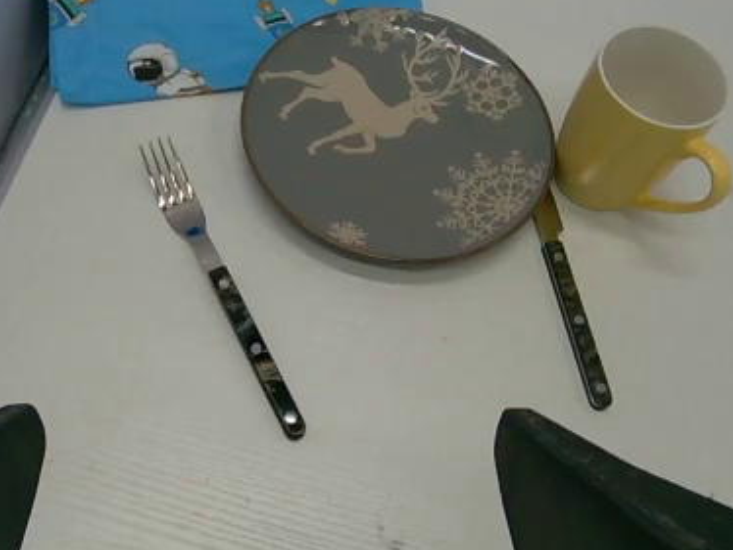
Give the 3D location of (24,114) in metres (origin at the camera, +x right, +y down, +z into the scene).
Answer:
(-0.237, -0.112, 0.520)

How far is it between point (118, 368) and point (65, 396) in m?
0.034

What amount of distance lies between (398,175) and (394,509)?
221mm

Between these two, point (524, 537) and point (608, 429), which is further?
point (608, 429)

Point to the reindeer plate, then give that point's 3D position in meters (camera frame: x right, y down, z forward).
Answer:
(398,132), at (0.021, -0.098, 0.540)

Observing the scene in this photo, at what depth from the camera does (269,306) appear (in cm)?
46.9

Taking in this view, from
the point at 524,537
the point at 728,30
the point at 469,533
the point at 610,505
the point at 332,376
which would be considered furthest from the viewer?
the point at 728,30

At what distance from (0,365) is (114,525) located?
11.8 centimetres

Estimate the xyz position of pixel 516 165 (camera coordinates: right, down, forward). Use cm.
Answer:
(9.9, -7.3, 53.2)

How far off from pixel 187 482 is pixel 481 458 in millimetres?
168

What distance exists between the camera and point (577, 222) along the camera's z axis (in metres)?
0.534

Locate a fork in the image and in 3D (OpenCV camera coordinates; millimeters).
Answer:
[222, 284], at (-88, 6, 465)

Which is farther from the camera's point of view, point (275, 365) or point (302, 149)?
point (302, 149)

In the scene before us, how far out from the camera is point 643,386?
1.580ft

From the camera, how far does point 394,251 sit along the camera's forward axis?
0.482 m

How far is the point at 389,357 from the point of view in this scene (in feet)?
1.526

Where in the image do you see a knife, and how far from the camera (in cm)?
(573, 316), 49.0 cm

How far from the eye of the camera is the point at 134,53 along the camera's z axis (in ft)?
1.780

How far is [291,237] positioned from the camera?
495 millimetres

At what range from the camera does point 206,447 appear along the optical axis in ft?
1.382
